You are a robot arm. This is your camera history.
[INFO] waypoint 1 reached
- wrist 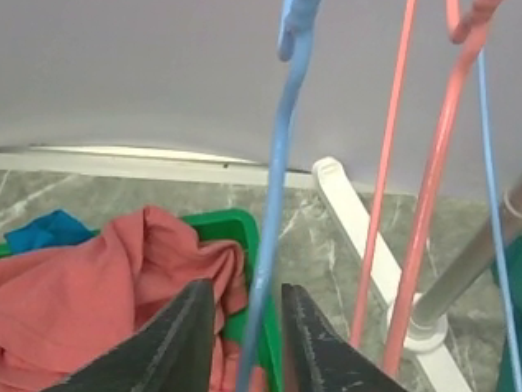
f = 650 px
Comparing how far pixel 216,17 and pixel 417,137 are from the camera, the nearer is pixel 216,17.
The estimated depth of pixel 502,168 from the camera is sixty-five centimetres.
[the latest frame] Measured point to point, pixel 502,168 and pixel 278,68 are twenty-six centimetres apart.
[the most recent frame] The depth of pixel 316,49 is fifty-three centimetres.
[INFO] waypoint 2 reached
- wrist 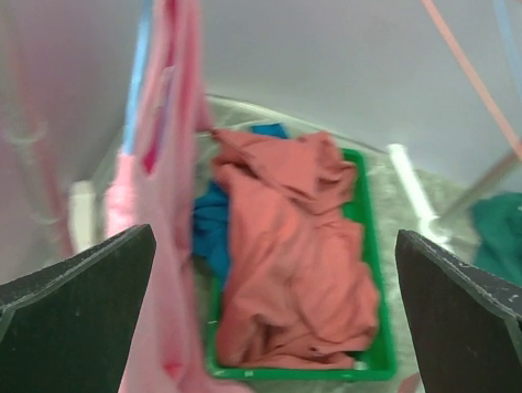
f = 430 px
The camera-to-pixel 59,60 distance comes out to forty-nine centimetres.
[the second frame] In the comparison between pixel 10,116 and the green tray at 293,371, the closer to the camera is pixel 10,116.
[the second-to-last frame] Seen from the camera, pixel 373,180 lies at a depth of sixty-eight centimetres.
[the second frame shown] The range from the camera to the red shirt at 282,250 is fifty-four centimetres.
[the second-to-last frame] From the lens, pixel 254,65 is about fifty-five centimetres away.
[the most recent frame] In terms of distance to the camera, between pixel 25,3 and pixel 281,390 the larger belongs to pixel 281,390.
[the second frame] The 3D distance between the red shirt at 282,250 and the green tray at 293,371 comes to fifteen centimetres.
